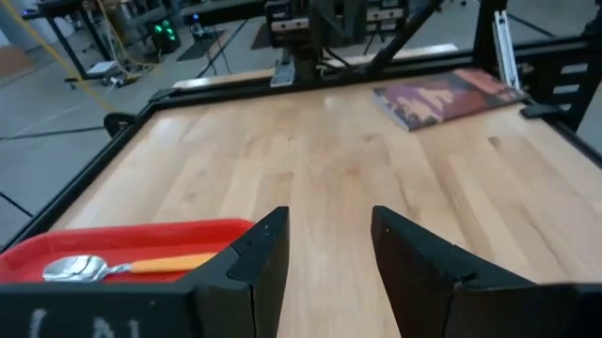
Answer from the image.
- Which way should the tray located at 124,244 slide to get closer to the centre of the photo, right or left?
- right
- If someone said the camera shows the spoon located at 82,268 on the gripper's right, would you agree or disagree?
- disagree
